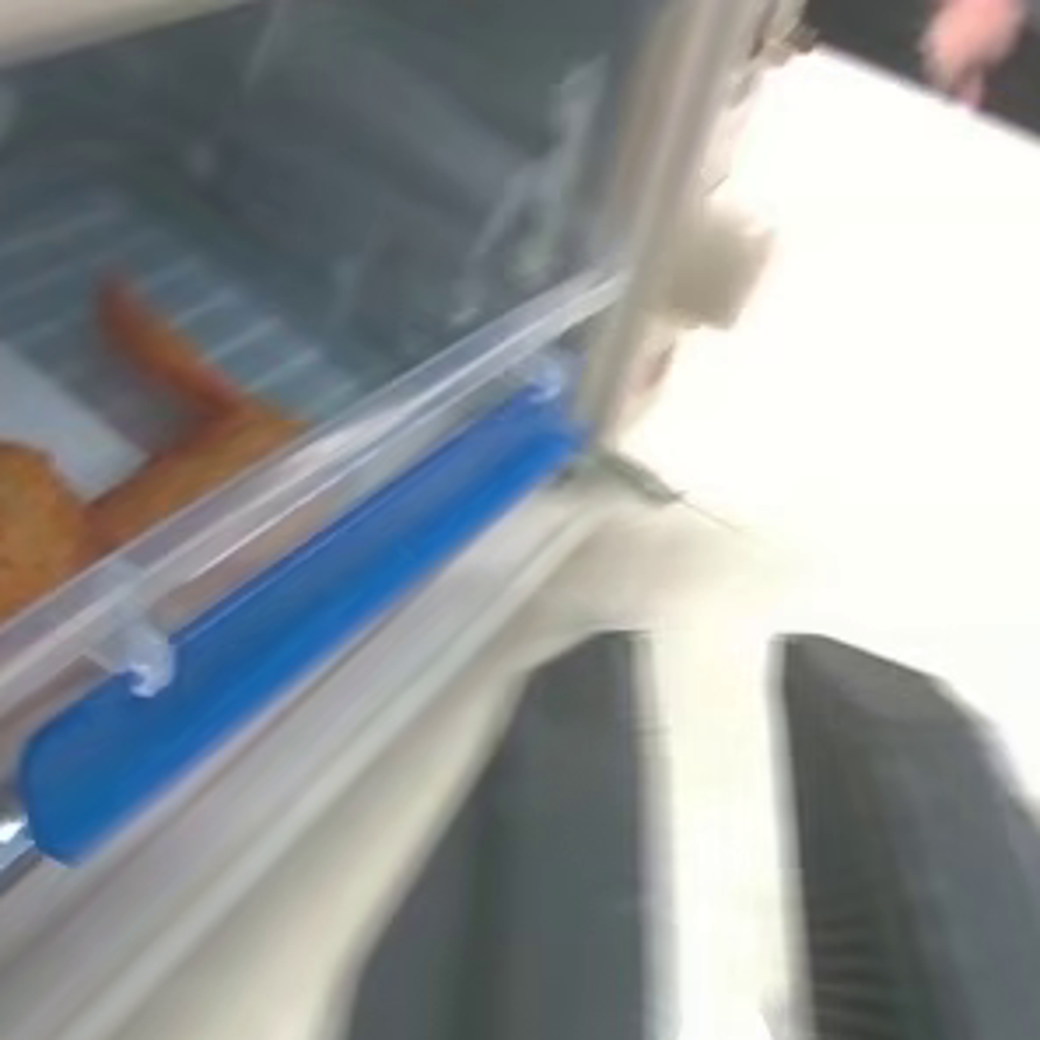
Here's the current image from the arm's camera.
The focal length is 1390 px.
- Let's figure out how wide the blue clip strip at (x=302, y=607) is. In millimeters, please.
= 20
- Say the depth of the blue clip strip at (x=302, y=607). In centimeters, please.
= 26.0
